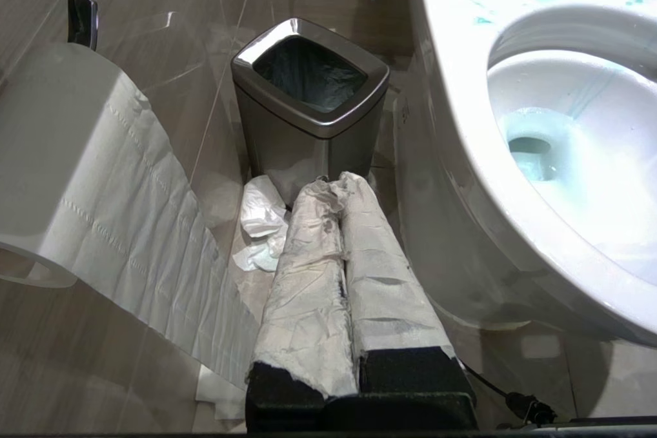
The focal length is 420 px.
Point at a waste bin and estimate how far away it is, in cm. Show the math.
Pixel: (308, 79)
Opposite edges: (242, 122), (384, 93)
Apparent size = sqrt((384 - 242)^2 + (122 - 93)^2) = 145 px
Real size: about 24.1 cm
Depth = focal length * real size / apparent size = 420 * 24.1 / 145 = 69.8 cm
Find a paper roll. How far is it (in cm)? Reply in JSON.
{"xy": [64, 191], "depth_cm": 16.8}
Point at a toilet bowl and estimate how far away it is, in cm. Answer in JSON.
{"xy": [549, 113], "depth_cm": 62.8}
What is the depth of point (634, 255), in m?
0.486
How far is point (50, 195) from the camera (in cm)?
16.4
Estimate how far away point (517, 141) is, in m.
0.657
